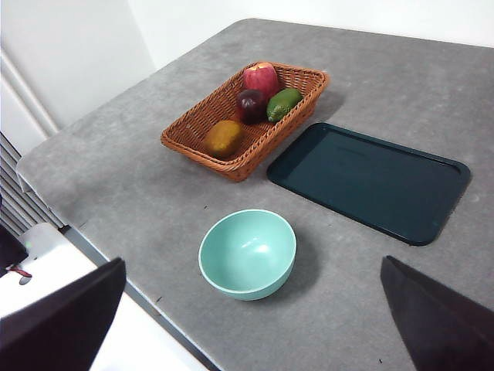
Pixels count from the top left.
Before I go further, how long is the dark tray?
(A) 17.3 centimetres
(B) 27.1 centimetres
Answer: B
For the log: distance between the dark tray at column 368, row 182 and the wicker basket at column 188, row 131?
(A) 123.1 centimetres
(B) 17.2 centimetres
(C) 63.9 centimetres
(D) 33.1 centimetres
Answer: D
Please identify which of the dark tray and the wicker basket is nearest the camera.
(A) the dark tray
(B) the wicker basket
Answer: A
